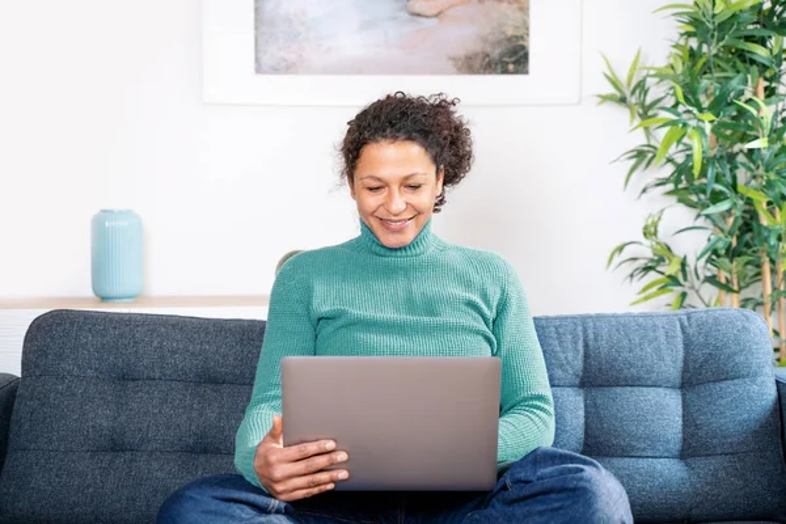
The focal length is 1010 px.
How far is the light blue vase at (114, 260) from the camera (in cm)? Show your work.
Edges: (117, 209), (117, 301)
Real size ≈ 28.1 cm
Size in the image = 301 − 209 = 92 px
Distance from the camera = focal length × real size ÷ size in the image = 1010 × 28.1 ÷ 92 = 308.5 cm
